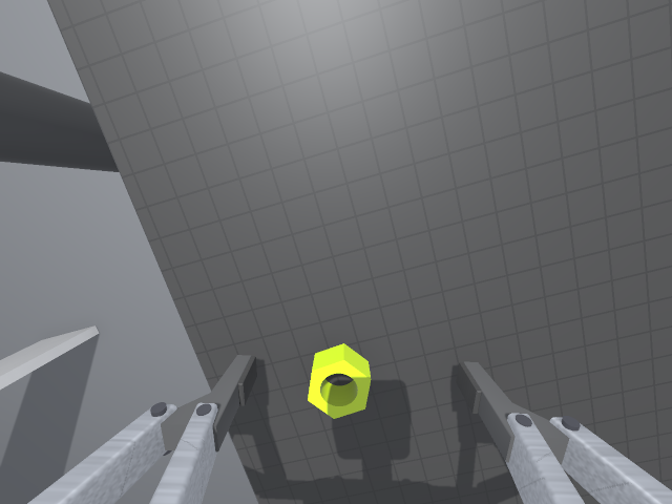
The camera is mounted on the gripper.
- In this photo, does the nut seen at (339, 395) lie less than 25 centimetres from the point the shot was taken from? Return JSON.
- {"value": true}
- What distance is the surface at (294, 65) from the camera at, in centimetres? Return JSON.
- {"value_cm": 10.9}
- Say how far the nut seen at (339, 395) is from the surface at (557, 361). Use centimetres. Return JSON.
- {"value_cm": 10.2}
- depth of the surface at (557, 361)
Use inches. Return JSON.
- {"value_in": 5.2}
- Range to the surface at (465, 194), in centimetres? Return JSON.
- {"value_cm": 11.7}
